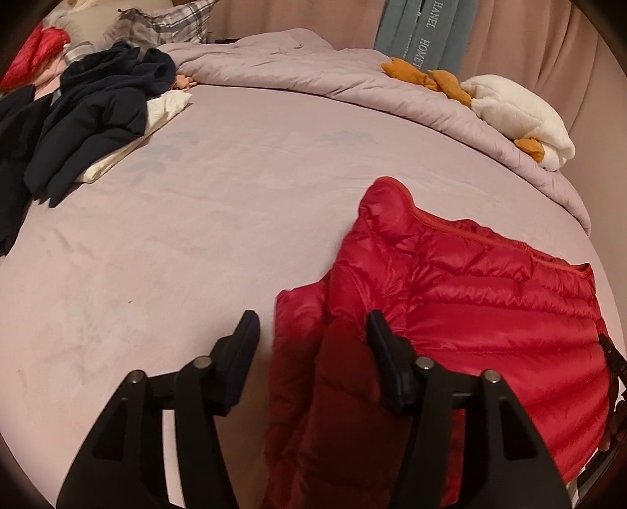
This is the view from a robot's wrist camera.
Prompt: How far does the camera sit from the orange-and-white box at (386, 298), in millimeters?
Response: no orange-and-white box visible

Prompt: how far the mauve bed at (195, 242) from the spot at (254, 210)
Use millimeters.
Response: 65

